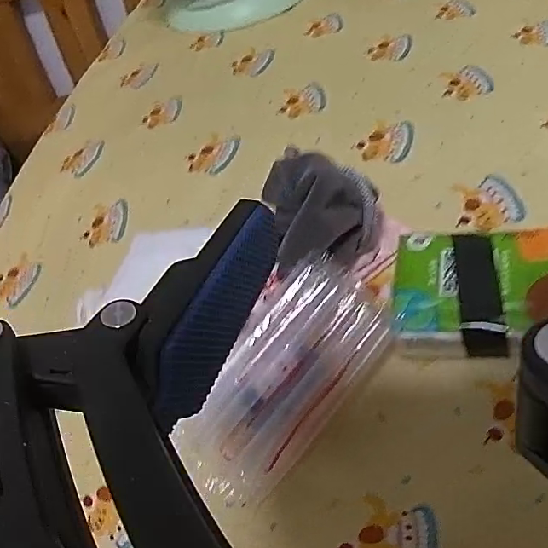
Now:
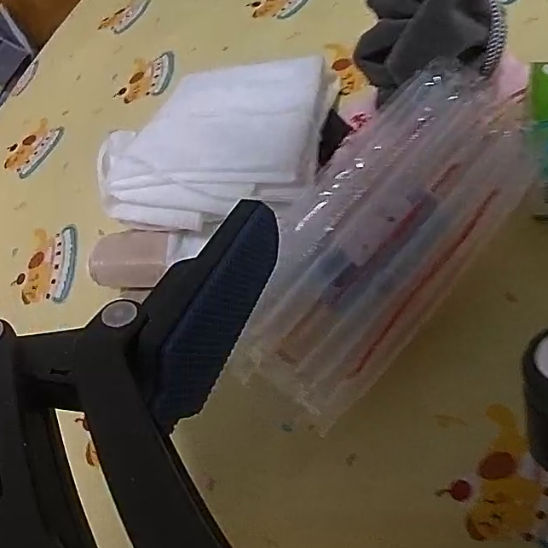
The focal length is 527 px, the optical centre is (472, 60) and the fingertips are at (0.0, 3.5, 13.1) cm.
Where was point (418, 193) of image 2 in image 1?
[303, 350]
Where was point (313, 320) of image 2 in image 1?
[239, 432]
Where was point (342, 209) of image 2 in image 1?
[254, 356]
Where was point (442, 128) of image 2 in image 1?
[317, 304]
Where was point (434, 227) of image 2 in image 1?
[316, 372]
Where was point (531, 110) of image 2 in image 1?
[394, 278]
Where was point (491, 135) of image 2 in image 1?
[356, 306]
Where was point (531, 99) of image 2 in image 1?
[395, 268]
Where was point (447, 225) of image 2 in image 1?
[326, 371]
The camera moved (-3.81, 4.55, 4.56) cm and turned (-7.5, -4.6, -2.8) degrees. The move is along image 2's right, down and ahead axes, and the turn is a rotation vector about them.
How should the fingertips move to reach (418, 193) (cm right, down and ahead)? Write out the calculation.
Same point in image 1: (303, 350)
Lens distortion: too large to triangulate
Depth by eye ≈ 12.8 cm
Right of the camera = (x − centre x) × depth ÷ focal length = (418 − 472) × 12.8 ÷ 527 = -1.3 cm
Down from the camera = (y − centre y) × depth ÷ focal length = (193 − 60) × 12.8 ÷ 527 = 3.2 cm
Offset = (right, down, depth) − fingertips = (-1.3, 3.2, 12.8) − (0.0, 3.5, 13.1) = (-1.3, -0.3, -0.3) cm
Would closing now pinch that exact spot? yes
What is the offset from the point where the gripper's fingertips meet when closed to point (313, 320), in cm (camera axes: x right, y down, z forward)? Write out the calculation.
Same point in image 1: (239, 432)
Lens distortion: too large to triangulate
Depth by eye ≈ 11.2 cm
Right of the camera ≈ -3.9 cm
Down from the camera ≈ 6.3 cm
Offset = (right, down, depth) − fingertips = (-3.9, 6.3, 11.2) − (0.0, 3.5, 13.1) = (-3.9, 2.8, -1.9) cm
Would closing now pinch that exact spot? no
